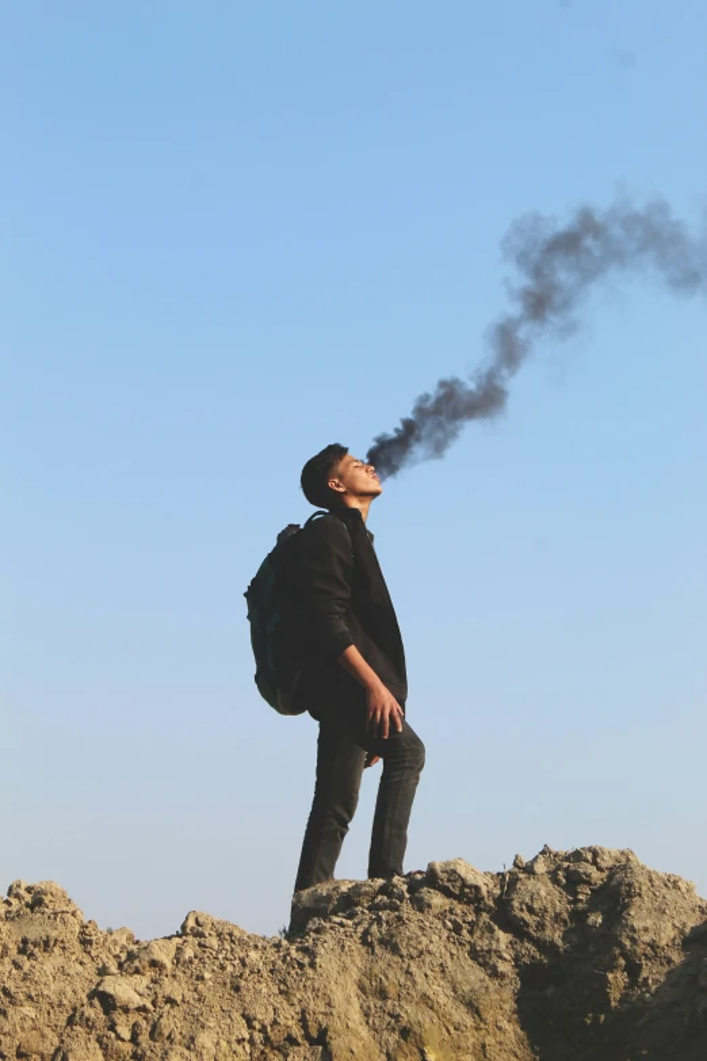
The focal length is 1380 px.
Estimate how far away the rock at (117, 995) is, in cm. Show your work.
Edges: (95, 996), (142, 996)
Physical size: about 18.2 cm
Size in the image = 142 - 95 = 47 px
Distance from the camera = focal length * physical size / size in the image = 1380 * 18.2 / 47 = 534.4 cm
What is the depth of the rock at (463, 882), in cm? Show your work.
Edges: (427, 866), (493, 902)
Physical size: about 31.1 cm
Size in the image = sqrt((493 - 427)^2 + (902 - 866)^2) = 75 px
Distance from the camera = focal length * physical size / size in the image = 1380 * 31.1 / 75 = 572.2 cm
